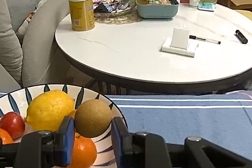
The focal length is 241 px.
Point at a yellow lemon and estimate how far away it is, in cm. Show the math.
Position in the image: (49, 110)
Endpoints: (31, 128), (66, 93)
Size in pixels = √((66 - 31)² + (128 - 93)²) = 49 px
Physical size ≈ 5.6 cm
Depth = focal length × physical size / size in pixels = 241 × 5.6 / 49 = 27.5 cm
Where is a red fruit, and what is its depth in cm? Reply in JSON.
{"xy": [12, 124], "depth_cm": 25.4}
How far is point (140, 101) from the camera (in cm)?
31.4
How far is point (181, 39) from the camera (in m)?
0.641
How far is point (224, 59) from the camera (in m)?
0.596
